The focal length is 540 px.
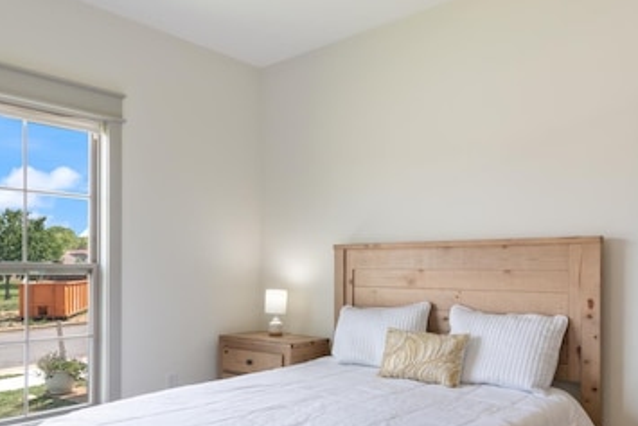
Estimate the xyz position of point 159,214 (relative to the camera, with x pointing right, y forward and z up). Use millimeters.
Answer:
(-1095, 3623, -19)

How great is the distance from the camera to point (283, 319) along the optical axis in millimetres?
4144

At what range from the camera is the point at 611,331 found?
2.75 meters

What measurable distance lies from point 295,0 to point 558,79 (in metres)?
1.55

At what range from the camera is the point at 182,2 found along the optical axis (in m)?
3.37

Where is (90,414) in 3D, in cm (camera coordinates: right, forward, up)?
(-93, 207, -82)

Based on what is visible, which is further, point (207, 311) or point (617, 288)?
point (207, 311)

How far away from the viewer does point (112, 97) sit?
3406 millimetres

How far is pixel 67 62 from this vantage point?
10.5 ft

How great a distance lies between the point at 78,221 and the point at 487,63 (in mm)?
2632

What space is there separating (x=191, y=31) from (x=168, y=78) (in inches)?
13.7

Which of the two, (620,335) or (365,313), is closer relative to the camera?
(620,335)

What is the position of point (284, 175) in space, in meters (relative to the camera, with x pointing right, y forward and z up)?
(-0.28, 4.25, 0.28)

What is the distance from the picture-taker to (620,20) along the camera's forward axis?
2884 mm

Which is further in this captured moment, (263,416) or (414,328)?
(414,328)

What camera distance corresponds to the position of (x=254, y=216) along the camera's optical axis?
432cm

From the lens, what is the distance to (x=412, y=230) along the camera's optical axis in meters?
3.52

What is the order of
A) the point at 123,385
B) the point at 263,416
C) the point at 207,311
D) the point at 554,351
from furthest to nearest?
the point at 207,311 → the point at 123,385 → the point at 554,351 → the point at 263,416

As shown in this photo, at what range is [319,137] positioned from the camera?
406cm

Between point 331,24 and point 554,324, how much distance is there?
7.60ft

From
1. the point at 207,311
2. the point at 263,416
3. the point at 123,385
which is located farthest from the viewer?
the point at 207,311

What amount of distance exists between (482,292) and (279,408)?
148 cm

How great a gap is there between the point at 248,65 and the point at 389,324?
239cm
